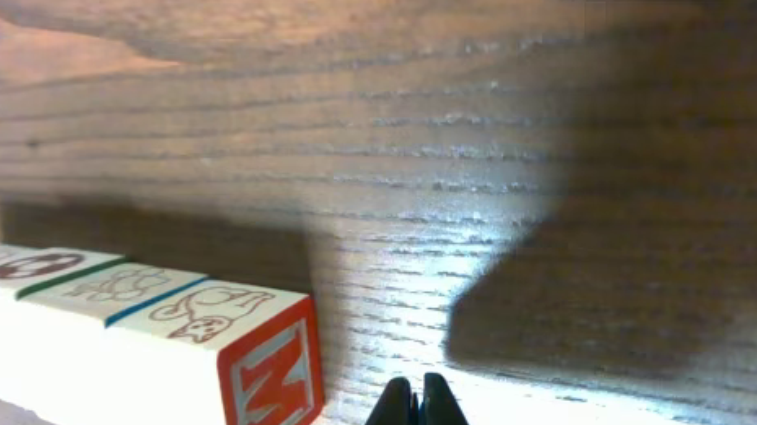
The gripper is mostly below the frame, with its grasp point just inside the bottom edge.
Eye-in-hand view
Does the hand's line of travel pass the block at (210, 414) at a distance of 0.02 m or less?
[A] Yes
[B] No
B
